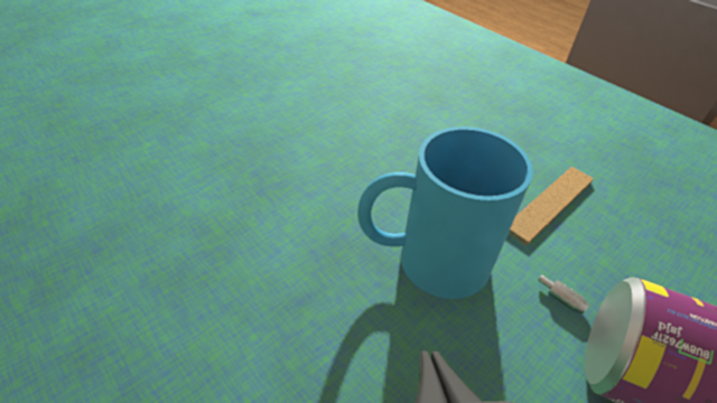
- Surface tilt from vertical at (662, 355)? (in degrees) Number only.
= 50
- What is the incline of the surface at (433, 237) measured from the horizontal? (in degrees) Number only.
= 90
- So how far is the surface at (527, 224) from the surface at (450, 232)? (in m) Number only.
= 0.128
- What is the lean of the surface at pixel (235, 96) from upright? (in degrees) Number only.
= 90
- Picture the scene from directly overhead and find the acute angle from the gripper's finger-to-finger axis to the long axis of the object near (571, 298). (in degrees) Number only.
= 43
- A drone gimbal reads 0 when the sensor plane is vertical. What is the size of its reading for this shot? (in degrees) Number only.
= 45
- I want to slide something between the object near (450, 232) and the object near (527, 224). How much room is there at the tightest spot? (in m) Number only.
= 0.028
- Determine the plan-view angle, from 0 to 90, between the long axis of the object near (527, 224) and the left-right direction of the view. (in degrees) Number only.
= 44
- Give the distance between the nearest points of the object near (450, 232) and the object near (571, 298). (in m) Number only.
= 0.034
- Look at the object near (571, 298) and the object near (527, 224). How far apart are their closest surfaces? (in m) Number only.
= 0.035
